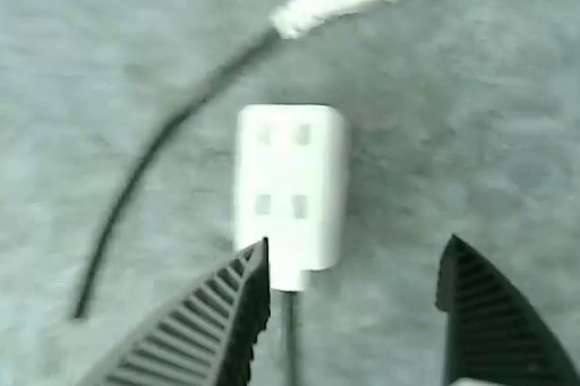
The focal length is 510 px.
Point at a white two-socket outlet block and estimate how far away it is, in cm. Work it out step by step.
Pixel: (291, 171)
Edges: (288, 290), (292, 106)
Size in the image = sqrt((292 - 288)^2 + (290 - 106)^2) = 184 px
Physical size ≈ 5.5 cm
Distance from the camera = focal length * physical size / size in the image = 510 * 5.5 / 184 = 15.2 cm
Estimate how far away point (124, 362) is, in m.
0.09
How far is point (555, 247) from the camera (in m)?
0.15
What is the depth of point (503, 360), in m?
0.09
